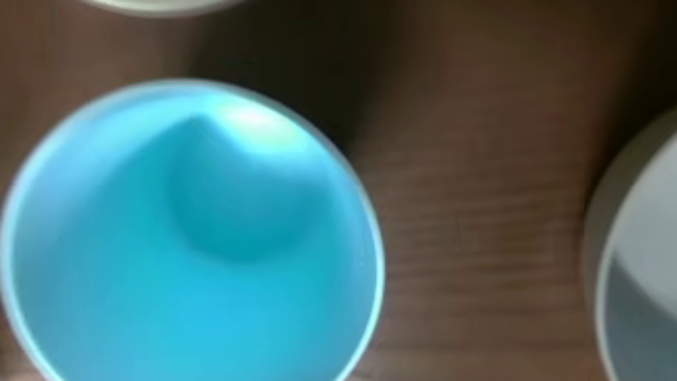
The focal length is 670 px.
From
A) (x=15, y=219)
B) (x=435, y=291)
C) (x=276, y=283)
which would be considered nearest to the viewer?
(x=15, y=219)

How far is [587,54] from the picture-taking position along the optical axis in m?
0.205

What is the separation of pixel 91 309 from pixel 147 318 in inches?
0.72

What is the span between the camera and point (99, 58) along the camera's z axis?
0.668 feet

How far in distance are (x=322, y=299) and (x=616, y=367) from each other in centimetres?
8.2

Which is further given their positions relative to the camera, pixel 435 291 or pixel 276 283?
pixel 435 291

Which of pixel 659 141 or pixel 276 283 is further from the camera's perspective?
pixel 276 283

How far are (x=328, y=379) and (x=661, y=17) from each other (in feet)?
0.493

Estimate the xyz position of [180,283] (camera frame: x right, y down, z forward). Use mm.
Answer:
(-45, 27, 188)

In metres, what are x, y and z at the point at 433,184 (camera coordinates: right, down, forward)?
(0.030, -0.002, 0.213)

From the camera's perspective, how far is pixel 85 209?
152 mm

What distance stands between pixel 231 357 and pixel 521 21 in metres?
0.129

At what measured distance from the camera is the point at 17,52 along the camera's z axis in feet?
0.668

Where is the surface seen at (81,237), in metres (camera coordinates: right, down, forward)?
(-0.059, 0.011, 0.150)

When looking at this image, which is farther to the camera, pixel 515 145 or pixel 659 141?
pixel 515 145

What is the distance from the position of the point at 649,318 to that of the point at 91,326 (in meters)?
0.173

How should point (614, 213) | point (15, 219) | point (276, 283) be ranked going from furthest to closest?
point (276, 283), point (614, 213), point (15, 219)

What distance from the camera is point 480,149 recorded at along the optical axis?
21.1 centimetres

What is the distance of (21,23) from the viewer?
20.2 cm

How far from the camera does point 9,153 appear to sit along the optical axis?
0.686ft

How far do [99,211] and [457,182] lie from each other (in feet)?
0.359

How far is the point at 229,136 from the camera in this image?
0.206 meters

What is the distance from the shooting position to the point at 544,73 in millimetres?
206
